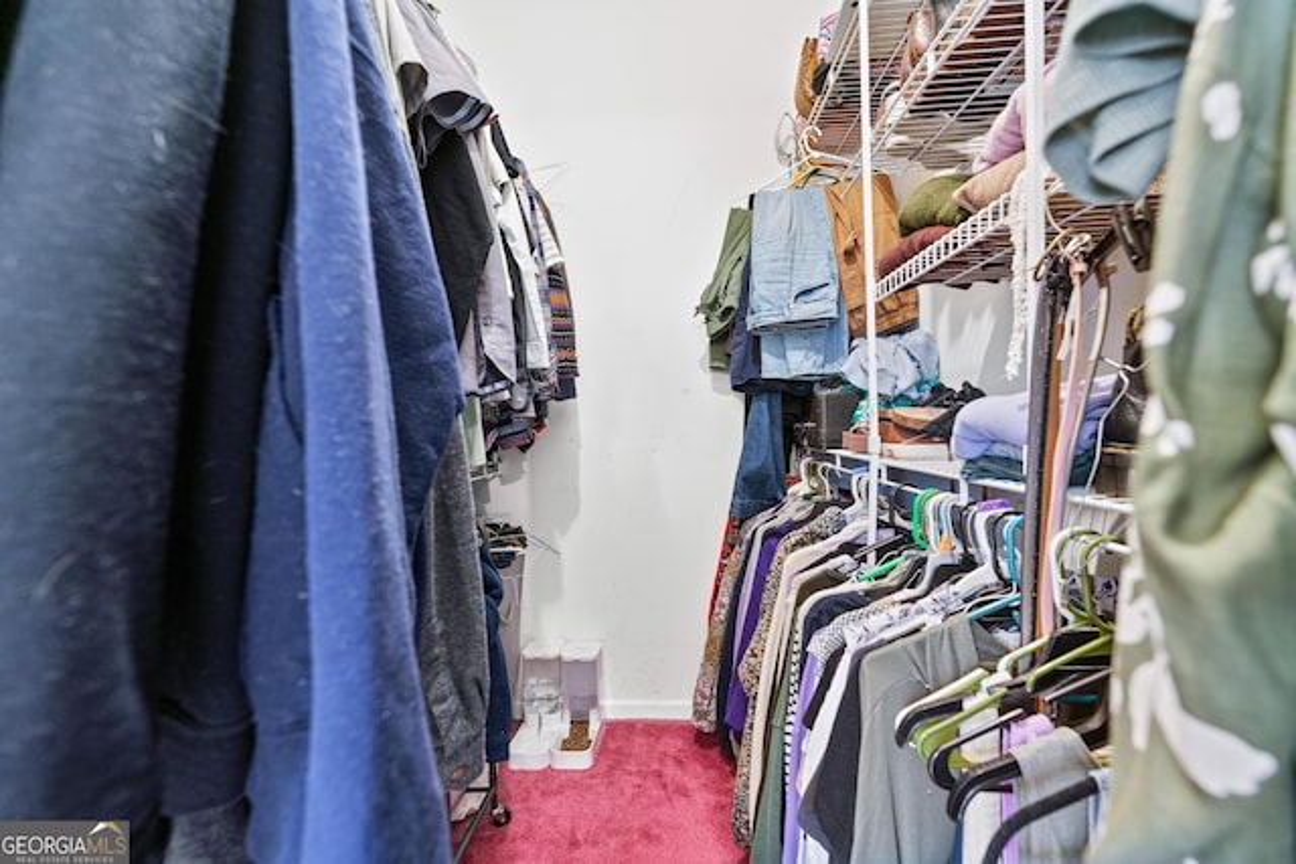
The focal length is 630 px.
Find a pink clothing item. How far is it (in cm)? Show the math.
Location: (1009, 128)
Edges: (979, 173), (1054, 61)
Apparent size = √((1054 - 979)² + (173 - 61)²) = 135 px
Physical size ≈ 21.6 cm
Distance from the camera = focal length × physical size / apparent size = 630 × 21.6 / 135 = 100.8 cm
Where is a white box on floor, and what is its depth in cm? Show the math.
Location: (582, 676)
Edges: (582, 642), (582, 719)
Apparent size = 719 - 642 = 77 px
Physical size ≈ 27.8 cm
Distance from the camera = focal length × physical size / apparent size = 630 × 27.8 / 77 = 227.5 cm
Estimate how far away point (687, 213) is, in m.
2.343
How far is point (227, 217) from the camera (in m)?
0.493
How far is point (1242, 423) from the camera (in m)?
0.436
